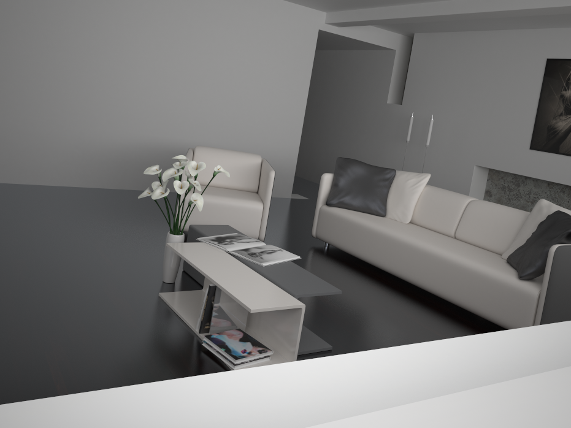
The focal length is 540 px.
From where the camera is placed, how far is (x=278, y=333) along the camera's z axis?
8.96 feet

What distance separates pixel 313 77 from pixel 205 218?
218 inches

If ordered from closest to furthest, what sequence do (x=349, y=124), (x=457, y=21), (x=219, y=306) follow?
(x=219, y=306), (x=457, y=21), (x=349, y=124)

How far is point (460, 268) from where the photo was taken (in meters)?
3.70

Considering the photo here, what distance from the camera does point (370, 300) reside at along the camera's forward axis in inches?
148

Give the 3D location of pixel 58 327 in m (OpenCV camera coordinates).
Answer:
(-1.07, 0.53, 2.65)

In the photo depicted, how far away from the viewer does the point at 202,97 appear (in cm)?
623

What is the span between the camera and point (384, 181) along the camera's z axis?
4.87 meters

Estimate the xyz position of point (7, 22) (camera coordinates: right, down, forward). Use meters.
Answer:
(-2.66, -1.82, 5.00)

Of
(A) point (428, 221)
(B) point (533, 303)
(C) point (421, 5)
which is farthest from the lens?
(C) point (421, 5)

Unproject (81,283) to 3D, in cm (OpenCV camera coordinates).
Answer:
(-118, 40, 322)

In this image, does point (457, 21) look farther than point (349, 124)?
No

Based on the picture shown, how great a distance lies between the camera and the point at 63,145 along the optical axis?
18.3 feet

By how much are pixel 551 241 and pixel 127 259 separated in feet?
8.99

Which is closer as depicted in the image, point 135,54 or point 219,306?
point 219,306

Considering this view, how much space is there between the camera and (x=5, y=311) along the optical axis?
8.96 ft

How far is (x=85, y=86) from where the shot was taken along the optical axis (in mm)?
5528

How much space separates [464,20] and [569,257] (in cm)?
364

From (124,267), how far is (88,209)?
1.55 metres

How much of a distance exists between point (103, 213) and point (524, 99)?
4.59m

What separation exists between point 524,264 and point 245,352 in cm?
192

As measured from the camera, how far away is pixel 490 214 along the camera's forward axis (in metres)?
4.22

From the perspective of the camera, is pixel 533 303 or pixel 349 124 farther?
pixel 349 124
